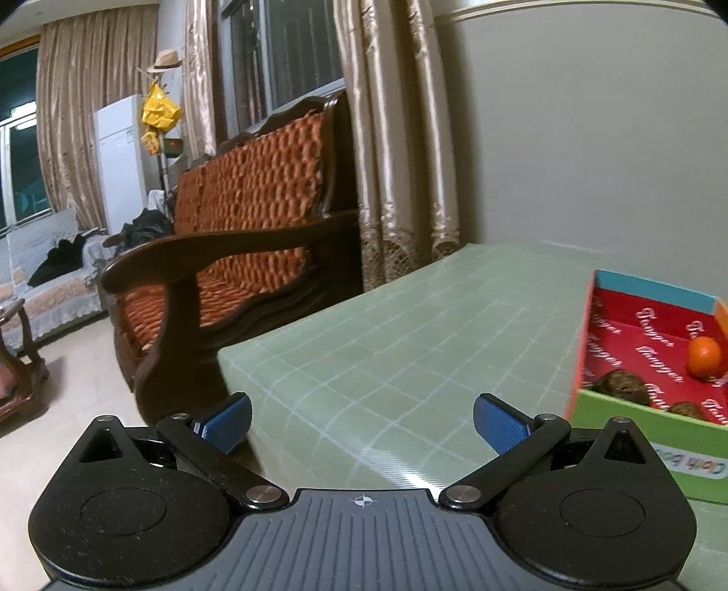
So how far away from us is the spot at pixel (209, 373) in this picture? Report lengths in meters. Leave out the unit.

0.641

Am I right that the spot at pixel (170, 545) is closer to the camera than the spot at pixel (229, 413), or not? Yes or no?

Yes

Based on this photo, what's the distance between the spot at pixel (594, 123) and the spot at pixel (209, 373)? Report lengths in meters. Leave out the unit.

0.908

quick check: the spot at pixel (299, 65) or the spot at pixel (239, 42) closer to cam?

spot at pixel (299, 65)

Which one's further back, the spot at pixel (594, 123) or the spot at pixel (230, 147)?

spot at pixel (230, 147)

